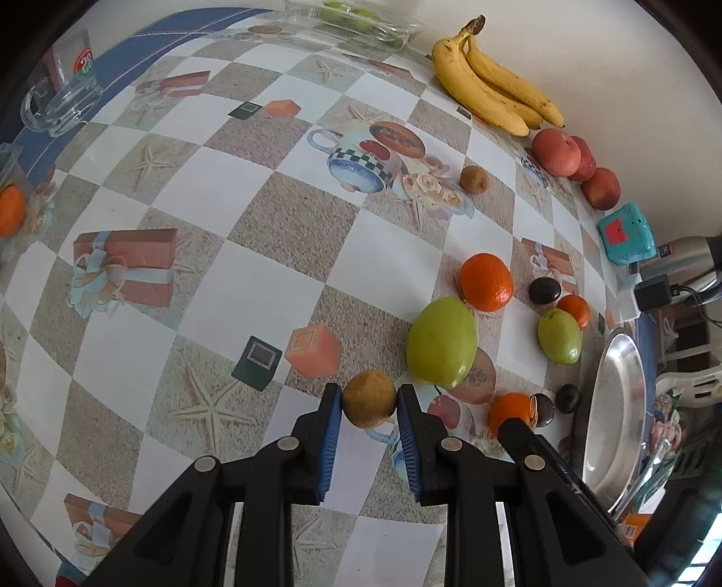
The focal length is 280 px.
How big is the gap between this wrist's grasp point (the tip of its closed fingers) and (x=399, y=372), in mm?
37

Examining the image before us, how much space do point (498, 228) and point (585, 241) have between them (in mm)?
196

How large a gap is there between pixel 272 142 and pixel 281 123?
25 mm

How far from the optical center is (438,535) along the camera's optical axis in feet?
0.47

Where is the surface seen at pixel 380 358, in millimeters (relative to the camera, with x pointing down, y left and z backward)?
(23, -8, -159)

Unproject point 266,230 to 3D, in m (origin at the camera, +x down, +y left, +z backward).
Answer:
(-0.052, 0.060, -0.154)

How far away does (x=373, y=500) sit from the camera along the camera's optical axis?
139mm

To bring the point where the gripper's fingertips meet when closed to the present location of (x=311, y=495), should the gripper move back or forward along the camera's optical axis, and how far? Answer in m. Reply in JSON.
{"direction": "back", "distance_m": 0.067}

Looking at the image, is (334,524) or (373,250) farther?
(373,250)

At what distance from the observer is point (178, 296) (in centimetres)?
12.9

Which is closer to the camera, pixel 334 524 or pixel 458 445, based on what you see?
pixel 458 445

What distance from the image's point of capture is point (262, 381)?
0.446 feet

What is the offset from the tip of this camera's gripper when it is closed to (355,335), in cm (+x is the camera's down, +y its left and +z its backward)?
(-2.5, 0.5, -2.8)

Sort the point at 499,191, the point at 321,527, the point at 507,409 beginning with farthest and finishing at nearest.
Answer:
1. the point at 499,191
2. the point at 507,409
3. the point at 321,527

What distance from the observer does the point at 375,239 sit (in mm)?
175

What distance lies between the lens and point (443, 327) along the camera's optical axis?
0.455ft

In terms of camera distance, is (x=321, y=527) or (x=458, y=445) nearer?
(x=458, y=445)

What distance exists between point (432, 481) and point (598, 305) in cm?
34.4

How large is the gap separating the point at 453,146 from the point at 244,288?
0.23 meters

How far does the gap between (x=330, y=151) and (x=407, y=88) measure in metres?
0.16

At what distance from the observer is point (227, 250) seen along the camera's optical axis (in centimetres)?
14.4

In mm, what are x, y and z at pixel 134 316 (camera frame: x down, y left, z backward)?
(-1, 132, -118)

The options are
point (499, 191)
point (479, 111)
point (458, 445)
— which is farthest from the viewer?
point (479, 111)

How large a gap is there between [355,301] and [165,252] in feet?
0.40

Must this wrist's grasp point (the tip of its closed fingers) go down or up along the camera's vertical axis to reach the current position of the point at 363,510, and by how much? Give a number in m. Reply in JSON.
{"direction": "down", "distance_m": 0.079}

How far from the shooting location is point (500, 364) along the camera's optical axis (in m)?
0.19

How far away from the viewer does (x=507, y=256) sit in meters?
0.21
